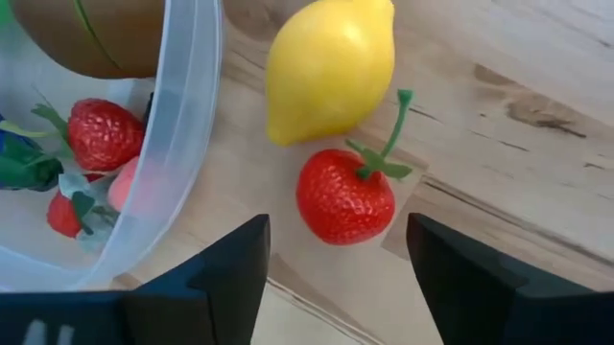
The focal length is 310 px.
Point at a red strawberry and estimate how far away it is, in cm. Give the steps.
Position in the image: (106, 129)
Opposite edges: (106, 101), (106, 171)
Apparent size = 171 - 101 = 70 px
Physical size ~ 3.0 cm
Distance = focal length * physical size / apparent size = 310 * 3.0 / 70 = 13.3 cm
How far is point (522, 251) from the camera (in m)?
0.134
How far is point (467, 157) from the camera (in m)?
0.131
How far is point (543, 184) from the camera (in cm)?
12.7
